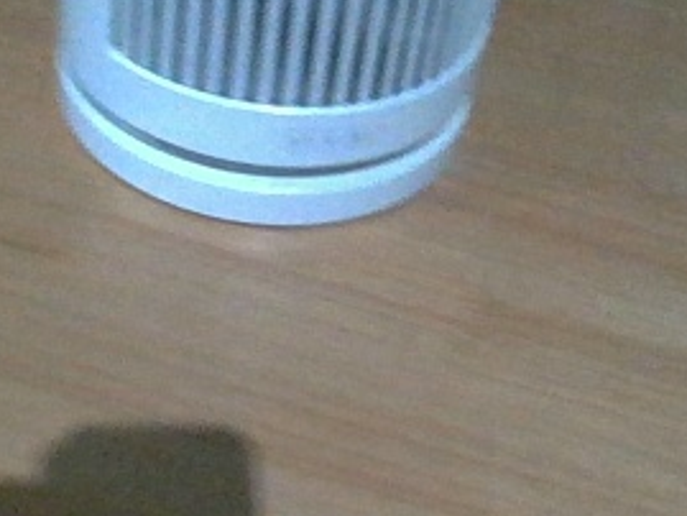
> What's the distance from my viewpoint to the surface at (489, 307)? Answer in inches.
10.8 inches
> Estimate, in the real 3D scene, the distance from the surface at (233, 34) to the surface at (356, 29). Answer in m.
0.030 meters
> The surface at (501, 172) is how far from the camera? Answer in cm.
31.4 centimeters
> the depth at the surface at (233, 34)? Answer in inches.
9.9 inches
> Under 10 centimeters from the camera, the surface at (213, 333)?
No
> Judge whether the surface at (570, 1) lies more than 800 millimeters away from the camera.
No
